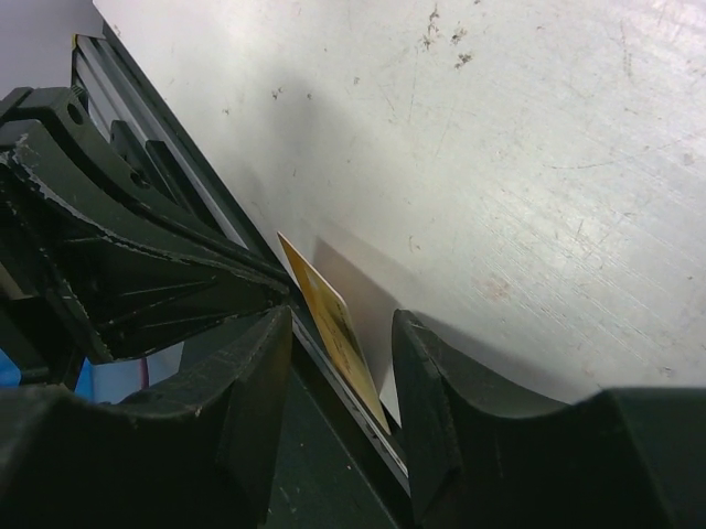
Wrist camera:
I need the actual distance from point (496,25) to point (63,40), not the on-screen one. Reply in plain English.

Looks like 53.9 cm.

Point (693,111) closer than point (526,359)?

Yes

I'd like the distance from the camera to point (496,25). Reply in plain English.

It's 11.7 cm away.

